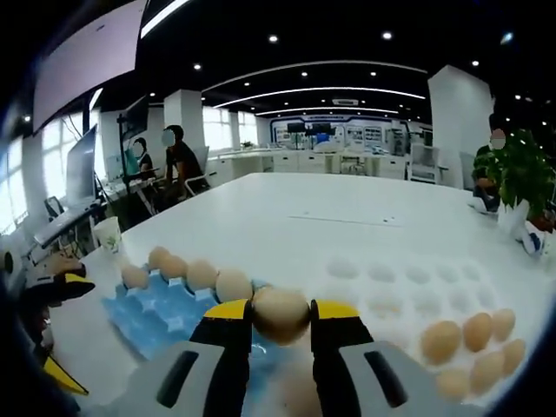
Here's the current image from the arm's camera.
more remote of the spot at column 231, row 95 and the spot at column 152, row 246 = The spot at column 231, row 95
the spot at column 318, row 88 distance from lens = 13.3 feet
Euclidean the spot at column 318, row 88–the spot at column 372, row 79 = 5.0 feet
